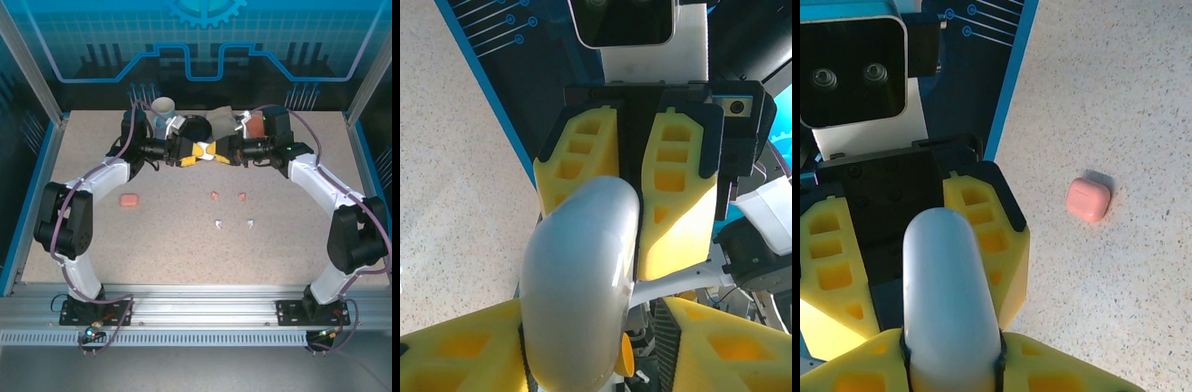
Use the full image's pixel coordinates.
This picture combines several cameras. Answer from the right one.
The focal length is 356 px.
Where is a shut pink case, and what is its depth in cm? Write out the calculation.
Pixel: (1088, 199)
Edges: (1081, 218), (1094, 181)
Apparent span = √((1094 - 1081)² + (218 - 181)²) = 39 px
Real span ≈ 4.4 cm
Distance from the camera = focal length · real span / apparent span = 356 · 4.4 / 39 = 40.2 cm
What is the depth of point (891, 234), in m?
0.171
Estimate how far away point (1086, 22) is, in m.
0.471
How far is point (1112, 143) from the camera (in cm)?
40.1
